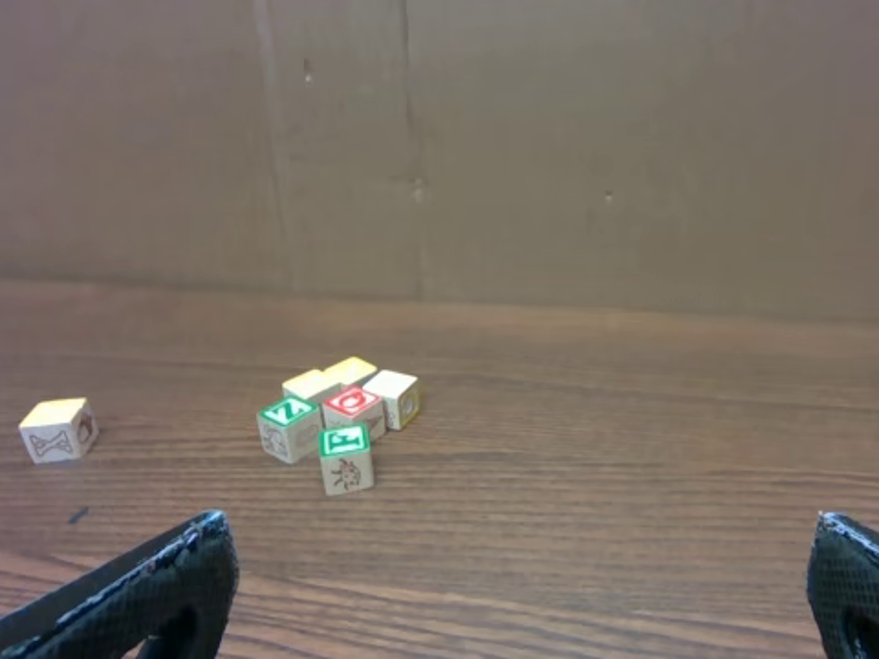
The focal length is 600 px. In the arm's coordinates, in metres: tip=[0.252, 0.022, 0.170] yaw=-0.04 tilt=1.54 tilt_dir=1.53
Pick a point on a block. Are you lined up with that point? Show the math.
Block: pixel (57, 427)
Where the gripper would land if it went straight down: below the picture
Offset right in the picture ~ -0.305 m
Offset up in the picture ~ 0.246 m
Picture right, in the arm's axes = (cos(yaw), sin(yaw)) = (cos(-0.04), sin(-0.04)) = (0.999, -0.040)
Picture up, in the arm's axes = (-sin(yaw), cos(yaw)) = (0.040, 0.999)
Move = offset right * picture right + offset up * picture up = -0.305 * (0.999, -0.040) + 0.246 * (0.040, 0.999) = (-0.295, 0.258) m
Goal = tip + move = (0.252, 0.022) + (-0.295, 0.258) = (-0.043, 0.280) m
Distance to move = sqrt((-0.295)**2 + 0.258**2) = 0.392 m
Lined up (within 0.02 m)? 0.392 >= 0.02, so no
